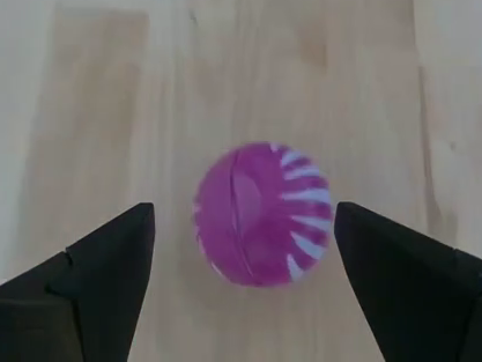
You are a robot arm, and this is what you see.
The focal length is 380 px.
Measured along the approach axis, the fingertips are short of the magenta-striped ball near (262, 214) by 2 centimetres.
